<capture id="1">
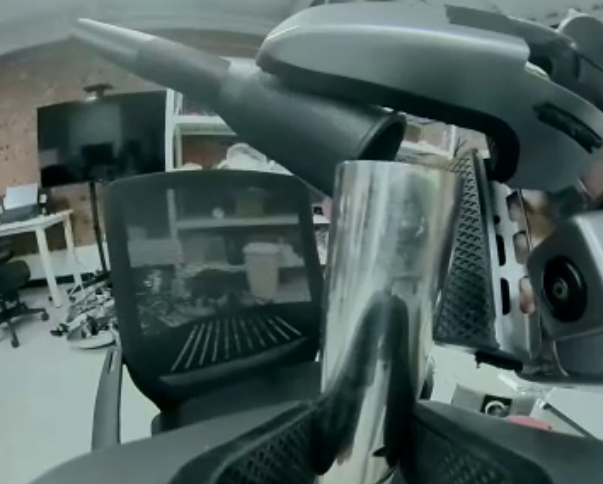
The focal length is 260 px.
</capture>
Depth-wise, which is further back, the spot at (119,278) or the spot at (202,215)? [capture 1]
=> The spot at (202,215).
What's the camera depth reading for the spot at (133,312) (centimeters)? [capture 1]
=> ~50.6 cm.
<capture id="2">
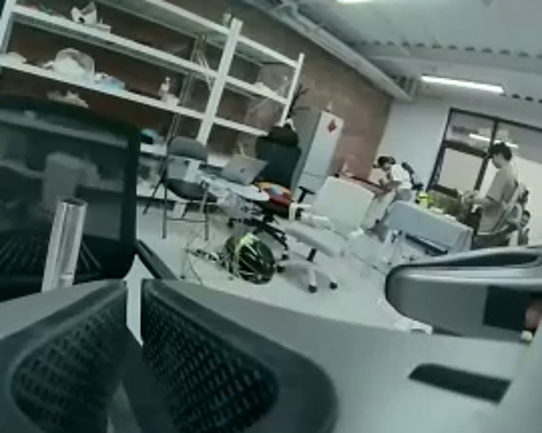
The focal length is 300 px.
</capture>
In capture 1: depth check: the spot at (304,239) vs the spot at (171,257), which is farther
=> The spot at (304,239).
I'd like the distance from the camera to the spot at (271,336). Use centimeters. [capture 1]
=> ~65.1 cm.
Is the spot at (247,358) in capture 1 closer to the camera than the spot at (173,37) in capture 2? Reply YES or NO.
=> YES.
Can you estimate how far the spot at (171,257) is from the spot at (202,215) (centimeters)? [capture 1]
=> ~12.0 cm.
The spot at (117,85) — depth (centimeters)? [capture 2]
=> ~217.5 cm.
